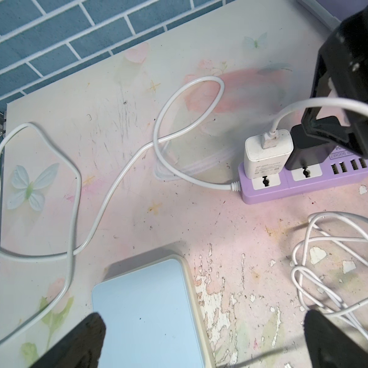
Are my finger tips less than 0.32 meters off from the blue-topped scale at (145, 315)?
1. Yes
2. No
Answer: 1. Yes
